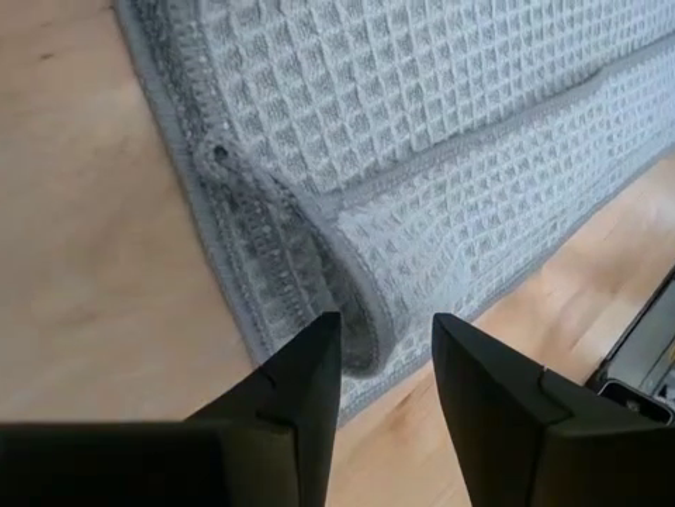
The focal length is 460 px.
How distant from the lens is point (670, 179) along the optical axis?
1.023 ft

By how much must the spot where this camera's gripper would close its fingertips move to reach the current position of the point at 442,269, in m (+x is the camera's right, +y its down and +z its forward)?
(0.021, -0.015, 0.036)

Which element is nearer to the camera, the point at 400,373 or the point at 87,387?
the point at 87,387

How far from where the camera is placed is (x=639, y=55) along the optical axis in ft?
0.677

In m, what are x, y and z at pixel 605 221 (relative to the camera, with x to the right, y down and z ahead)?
(0.153, -0.018, 0.255)

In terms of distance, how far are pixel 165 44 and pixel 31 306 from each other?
0.056m

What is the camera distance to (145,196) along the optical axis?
0.094 m

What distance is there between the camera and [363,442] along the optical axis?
0.168 meters

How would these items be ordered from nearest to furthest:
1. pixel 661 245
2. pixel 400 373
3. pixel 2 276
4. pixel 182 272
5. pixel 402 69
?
pixel 2 276 < pixel 182 272 < pixel 402 69 < pixel 400 373 < pixel 661 245

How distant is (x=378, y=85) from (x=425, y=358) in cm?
10.1

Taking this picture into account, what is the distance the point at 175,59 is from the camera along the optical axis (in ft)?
0.291

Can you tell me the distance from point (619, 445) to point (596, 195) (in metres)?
0.219

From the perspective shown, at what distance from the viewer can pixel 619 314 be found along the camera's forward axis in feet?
1.075

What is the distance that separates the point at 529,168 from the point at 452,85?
2.12 inches

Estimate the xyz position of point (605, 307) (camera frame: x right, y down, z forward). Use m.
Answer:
(0.181, 0.037, 0.302)

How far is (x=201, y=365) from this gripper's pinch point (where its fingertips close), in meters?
0.048

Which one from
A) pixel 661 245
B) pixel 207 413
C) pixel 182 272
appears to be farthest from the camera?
pixel 661 245

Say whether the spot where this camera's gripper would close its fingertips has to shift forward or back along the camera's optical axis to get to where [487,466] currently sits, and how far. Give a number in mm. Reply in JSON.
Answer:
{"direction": "back", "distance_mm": 34}

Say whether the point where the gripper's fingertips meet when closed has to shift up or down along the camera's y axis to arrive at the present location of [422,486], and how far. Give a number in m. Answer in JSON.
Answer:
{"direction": "down", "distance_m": 0.088}

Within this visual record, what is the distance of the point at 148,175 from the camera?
0.093m

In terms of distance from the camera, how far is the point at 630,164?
9.54 inches

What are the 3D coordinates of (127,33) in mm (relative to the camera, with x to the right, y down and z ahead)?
(-38, -40, 83)

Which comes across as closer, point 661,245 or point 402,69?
point 402,69

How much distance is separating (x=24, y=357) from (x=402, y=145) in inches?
4.15

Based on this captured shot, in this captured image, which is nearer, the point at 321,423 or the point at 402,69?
the point at 321,423

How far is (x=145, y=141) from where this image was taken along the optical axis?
0.091m

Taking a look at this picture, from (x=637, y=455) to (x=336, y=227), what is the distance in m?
0.084
